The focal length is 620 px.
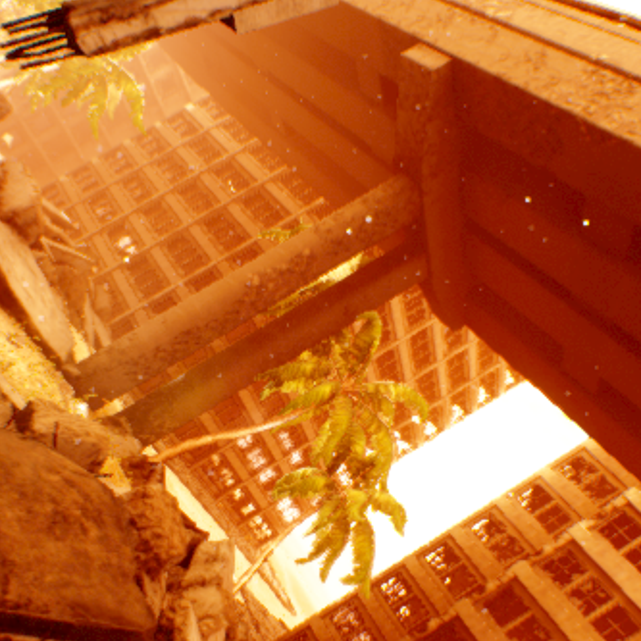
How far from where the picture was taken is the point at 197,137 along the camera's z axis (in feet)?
169

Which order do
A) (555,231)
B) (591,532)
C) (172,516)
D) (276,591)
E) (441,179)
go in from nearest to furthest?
(172,516)
(555,231)
(441,179)
(591,532)
(276,591)

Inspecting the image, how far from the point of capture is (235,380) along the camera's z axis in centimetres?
2305

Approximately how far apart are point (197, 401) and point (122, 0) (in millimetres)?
19948

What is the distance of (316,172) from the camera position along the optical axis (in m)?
35.9

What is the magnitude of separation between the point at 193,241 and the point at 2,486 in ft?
125

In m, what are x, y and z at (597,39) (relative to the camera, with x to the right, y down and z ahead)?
(7.13, -6.99, 17.92)

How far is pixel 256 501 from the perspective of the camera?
4834 centimetres

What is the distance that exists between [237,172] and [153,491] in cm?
4062

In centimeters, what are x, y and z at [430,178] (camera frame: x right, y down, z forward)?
(363, -452, 2216)

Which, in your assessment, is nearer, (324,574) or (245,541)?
(324,574)

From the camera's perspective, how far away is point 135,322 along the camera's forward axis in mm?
38488

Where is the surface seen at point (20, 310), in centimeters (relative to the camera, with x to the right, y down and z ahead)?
(-849, -15, 1737)

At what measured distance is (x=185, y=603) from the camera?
23.4 ft

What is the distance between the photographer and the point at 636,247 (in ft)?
57.0

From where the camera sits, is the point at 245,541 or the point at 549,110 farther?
the point at 245,541

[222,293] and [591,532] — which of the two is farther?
[591,532]

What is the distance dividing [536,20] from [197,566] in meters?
17.4

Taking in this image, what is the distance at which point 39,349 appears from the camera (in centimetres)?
1813

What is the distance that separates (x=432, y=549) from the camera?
105 feet

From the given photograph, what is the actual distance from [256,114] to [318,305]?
21505 millimetres

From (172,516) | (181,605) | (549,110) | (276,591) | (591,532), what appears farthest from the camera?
(276,591)

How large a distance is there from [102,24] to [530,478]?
34115mm
